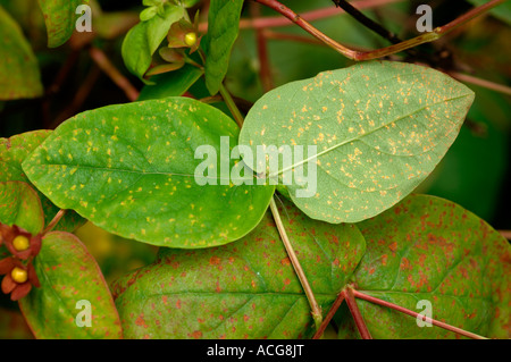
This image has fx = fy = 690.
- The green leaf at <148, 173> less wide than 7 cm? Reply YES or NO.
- YES
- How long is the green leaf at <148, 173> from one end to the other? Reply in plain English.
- Estimated 6 cm.
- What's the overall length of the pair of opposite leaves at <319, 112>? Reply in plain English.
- It's about 12 cm long.
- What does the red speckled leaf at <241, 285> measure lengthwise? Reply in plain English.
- 7 cm.
